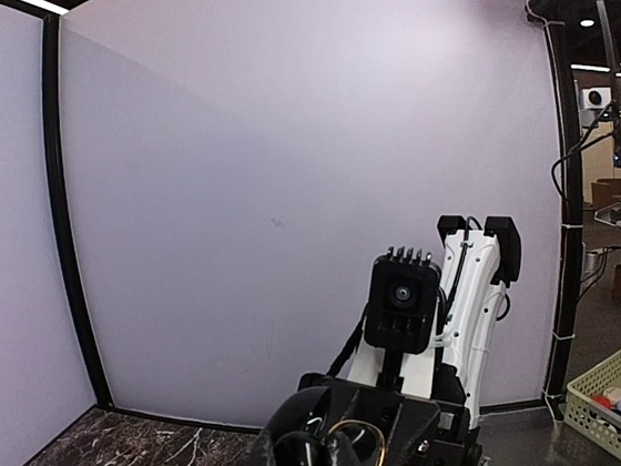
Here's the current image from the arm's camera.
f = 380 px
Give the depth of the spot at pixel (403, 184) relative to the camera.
23.9 in
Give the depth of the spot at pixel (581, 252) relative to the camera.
21.3 in
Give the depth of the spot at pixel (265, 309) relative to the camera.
27.2 in
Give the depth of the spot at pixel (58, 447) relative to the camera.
22.4 in
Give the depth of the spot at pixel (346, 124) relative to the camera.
23.9 in
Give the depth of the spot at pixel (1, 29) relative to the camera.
20.8 in
